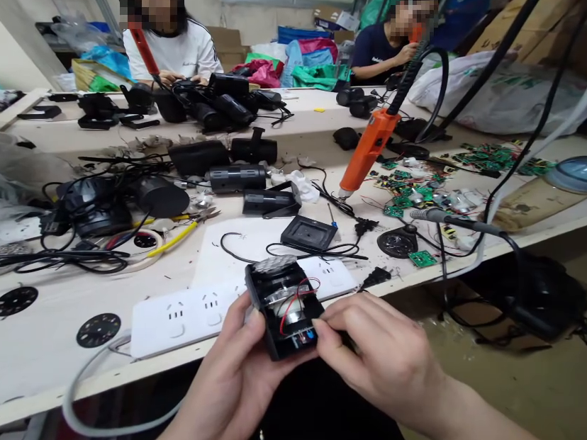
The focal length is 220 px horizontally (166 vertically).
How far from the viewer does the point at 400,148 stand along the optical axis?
670 mm

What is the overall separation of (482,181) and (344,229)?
45.5 centimetres

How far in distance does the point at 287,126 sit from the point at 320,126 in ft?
0.389

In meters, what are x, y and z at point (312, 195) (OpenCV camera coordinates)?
(0.039, -0.068, 0.473)

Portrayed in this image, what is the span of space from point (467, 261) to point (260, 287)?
381 millimetres

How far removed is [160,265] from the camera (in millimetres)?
352

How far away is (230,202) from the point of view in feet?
1.485

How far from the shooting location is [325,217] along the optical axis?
449 mm

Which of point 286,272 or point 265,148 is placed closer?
point 286,272

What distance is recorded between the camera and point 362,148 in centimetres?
29.4

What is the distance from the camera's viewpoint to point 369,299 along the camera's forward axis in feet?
0.652

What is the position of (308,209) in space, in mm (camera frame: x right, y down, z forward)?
(30, -30, 463)

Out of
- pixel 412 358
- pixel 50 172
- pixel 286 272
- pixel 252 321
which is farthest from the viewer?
pixel 50 172

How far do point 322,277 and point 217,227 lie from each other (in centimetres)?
21.4

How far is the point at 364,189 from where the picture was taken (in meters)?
0.532

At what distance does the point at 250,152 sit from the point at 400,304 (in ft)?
3.470

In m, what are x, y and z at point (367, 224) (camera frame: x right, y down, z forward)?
(0.135, 0.011, 0.420)

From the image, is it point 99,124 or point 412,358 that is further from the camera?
point 99,124

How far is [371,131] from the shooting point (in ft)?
0.877

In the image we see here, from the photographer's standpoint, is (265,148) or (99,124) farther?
(99,124)

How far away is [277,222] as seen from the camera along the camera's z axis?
0.431 m

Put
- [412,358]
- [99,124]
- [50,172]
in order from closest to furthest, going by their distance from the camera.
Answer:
[412,358] → [50,172] → [99,124]

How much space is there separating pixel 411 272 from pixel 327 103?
3.146 ft
